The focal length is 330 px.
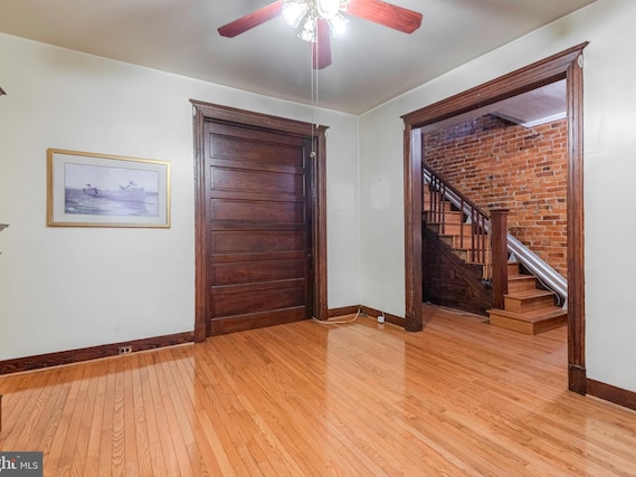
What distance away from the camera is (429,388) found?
231cm

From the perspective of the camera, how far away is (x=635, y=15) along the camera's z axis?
1.98 metres

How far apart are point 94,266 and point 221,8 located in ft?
7.56

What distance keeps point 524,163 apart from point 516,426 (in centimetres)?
399

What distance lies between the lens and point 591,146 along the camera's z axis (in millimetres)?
2168

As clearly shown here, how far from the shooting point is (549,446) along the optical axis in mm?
1669

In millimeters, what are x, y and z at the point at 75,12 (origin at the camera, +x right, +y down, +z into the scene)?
(-1686, -1571, 2308)

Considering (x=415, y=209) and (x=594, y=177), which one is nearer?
(x=594, y=177)

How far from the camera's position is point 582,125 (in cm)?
221

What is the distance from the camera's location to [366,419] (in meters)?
1.93

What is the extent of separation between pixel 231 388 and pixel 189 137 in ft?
7.79

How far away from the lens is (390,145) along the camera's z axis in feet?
12.8

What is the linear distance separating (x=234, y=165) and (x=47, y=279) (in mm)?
1970

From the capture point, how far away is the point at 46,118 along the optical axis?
2.70 metres

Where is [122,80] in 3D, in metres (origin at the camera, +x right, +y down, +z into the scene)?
(-1.75, -1.42, 2.97)

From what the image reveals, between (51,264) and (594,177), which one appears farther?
(51,264)

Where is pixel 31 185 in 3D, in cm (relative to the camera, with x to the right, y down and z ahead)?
(-229, -42, 266)

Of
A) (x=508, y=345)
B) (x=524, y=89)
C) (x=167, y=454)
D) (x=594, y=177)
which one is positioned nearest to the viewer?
(x=167, y=454)

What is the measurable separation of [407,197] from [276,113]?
1784 mm

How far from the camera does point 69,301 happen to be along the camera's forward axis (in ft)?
9.10

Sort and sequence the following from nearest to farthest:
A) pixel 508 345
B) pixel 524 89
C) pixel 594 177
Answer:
pixel 594 177, pixel 524 89, pixel 508 345

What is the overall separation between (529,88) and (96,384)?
13.1ft

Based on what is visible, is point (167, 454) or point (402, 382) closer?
point (167, 454)
